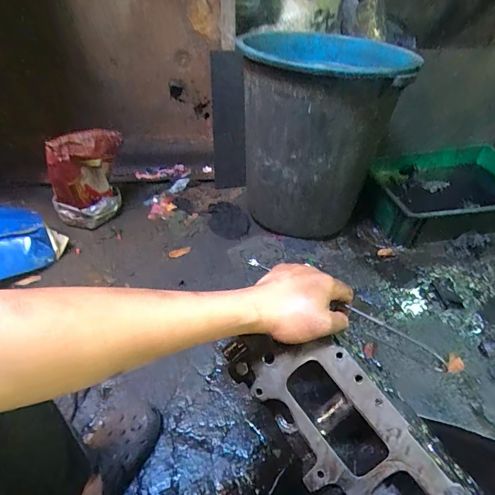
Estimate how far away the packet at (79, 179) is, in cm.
116.9
